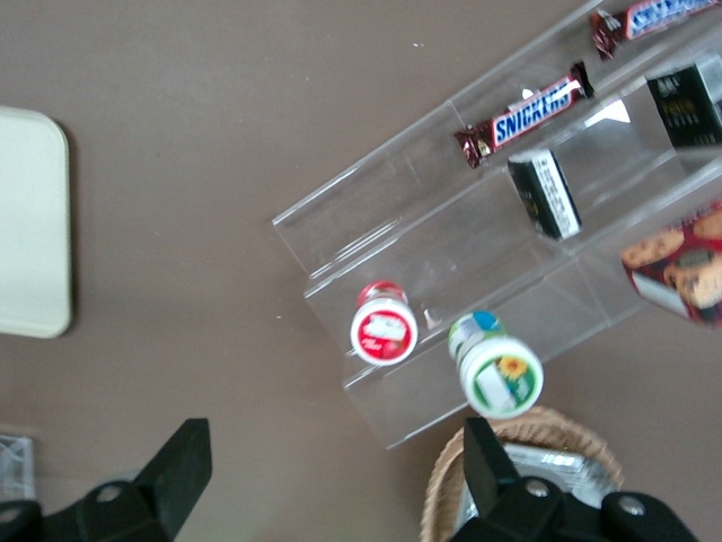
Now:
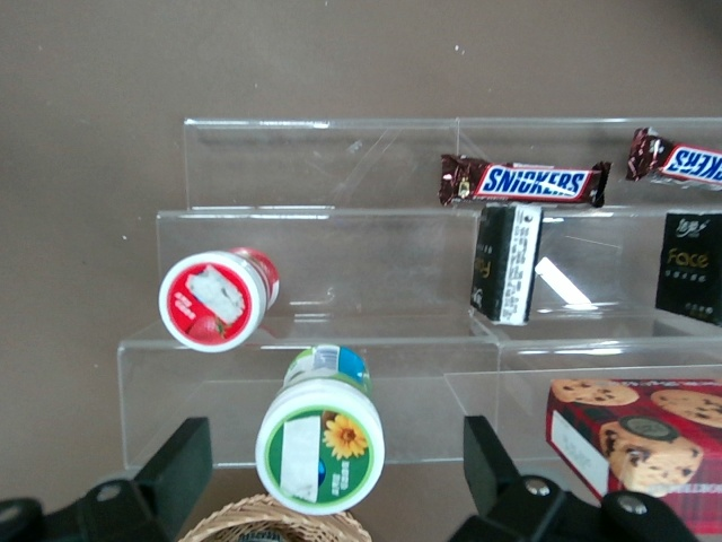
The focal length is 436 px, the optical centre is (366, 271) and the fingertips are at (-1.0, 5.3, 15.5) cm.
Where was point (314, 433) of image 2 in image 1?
[493, 374]
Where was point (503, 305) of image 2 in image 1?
[559, 226]
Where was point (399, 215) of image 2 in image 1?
[452, 202]
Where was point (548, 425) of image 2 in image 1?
[633, 284]
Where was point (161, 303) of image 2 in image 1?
[358, 350]
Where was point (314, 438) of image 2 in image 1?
[495, 377]
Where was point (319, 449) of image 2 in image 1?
[501, 381]
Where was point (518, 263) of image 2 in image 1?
[554, 194]
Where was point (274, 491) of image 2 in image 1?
[491, 414]
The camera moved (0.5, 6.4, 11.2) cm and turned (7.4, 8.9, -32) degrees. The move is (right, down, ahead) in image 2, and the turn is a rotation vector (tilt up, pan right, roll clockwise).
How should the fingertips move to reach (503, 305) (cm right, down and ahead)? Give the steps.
Match in image 1: (559, 226)
Lens distortion: small
Corrected for the turn = (559, 226) rotated by (-7.4, -8.9, 32) degrees = (467, 367)
Parallax in y = 367 − 305 = 62 px
Pixels from centre = 367 − 271 = 96 px
Depth = (focal length × move down − pixels from centre × move ahead) ÷ parallax = (436 × 6.4 − 96 × 11.2) ÷ 62 = (2790.4 − 1075.2) ÷ 62 = 1715.2 ÷ 62 = 27.7 cm
Right of the camera = (x − centre x) × depth ÷ focal length = (503 − 366) × 27.7 ÷ 436 = 8.7 cm
Down from the camera = (y − centre y) × depth ÷ focal length = (305 − 271) × 27.7 ÷ 436 = 2.2 cm
Offset = (right, down, depth) − fingertips = (8.7, 2.2, 27.7) − (-1.0, 5.3, 15.5) = (9.7, -3.1, 12.2) cm
Between the fingers? no
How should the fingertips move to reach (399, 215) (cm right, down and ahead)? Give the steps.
Match in image 1: (452, 202)
Lens distortion: small
Corrected for the turn = (452, 202) rotated by (-7.4, -8.9, 32) degrees = (394, 293)
Parallax in y = 293 − 215 = 78 px
Pixels from centre = 293 − 271 = 22 px
Depth = (focal length × move down − pixels from centre × move ahead) ÷ parallax = (436 × 6.4 − 22 × 11.2) ÷ 78 = (2790.4 − 246.4) ÷ 78 = 2544 ÷ 78 = 32.6 cm
Right of the camera = (x − centre x) × depth ÷ focal length = (399 − 366) × 32.6 ÷ 436 = 2.5 cm
Down from the camera = (y − centre y) × depth ÷ focal length = (215 − 271) × 32.6 ÷ 436 = -4.2 cm
Offset = (right, down, depth) − fingertips = (2.5, -4.2, 32.6) − (-1.0, 5.3, 15.5) = (3.5, -9.5, 17.1) cm
Between the fingers? no
